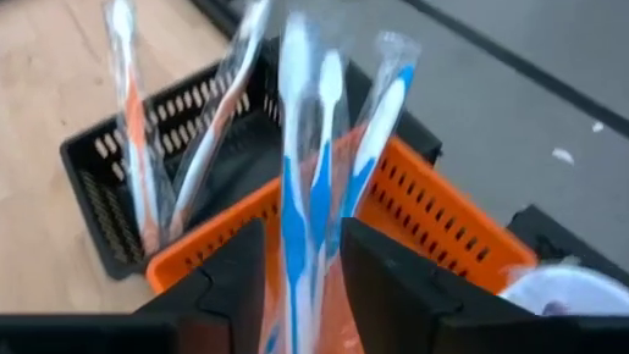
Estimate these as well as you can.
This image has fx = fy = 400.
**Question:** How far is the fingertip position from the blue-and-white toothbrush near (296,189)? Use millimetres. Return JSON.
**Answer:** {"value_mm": 98}

